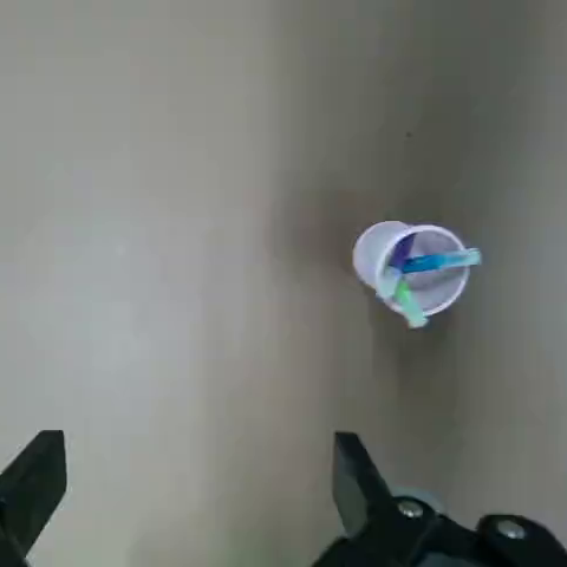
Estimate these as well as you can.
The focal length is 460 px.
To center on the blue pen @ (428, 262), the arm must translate right.
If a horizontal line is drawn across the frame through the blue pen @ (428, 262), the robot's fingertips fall below it.
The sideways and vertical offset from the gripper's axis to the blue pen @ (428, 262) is 204 mm right and 39 mm up.
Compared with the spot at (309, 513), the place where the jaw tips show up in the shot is higher.
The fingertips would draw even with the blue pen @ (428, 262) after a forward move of 311 mm.
